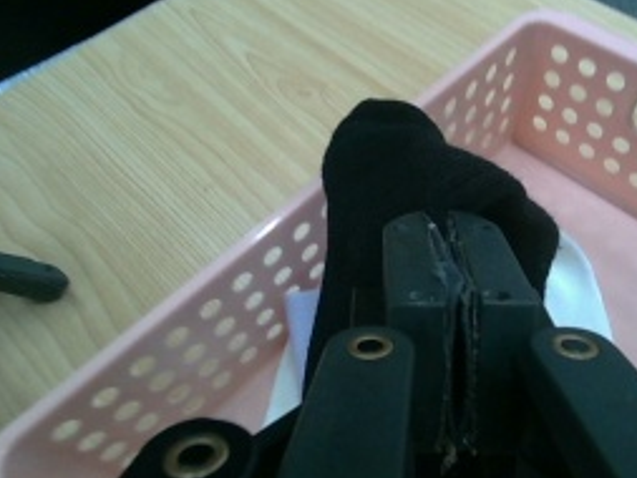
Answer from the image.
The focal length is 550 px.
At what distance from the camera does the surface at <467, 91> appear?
Roughly 0.25 m
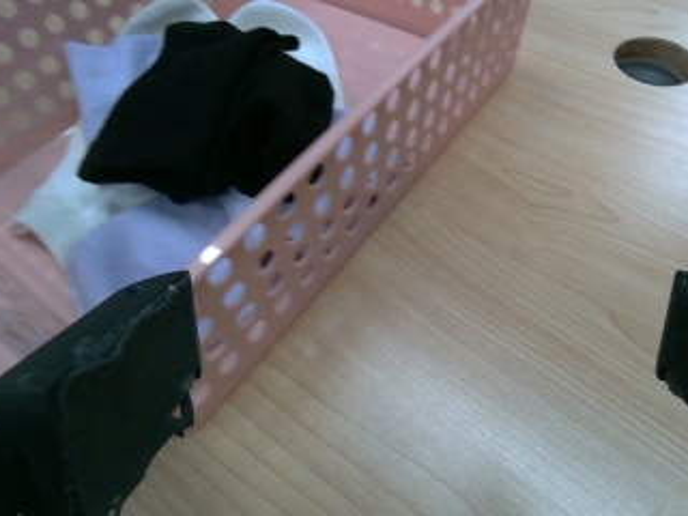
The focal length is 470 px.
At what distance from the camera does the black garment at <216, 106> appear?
Roughly 0.21 m
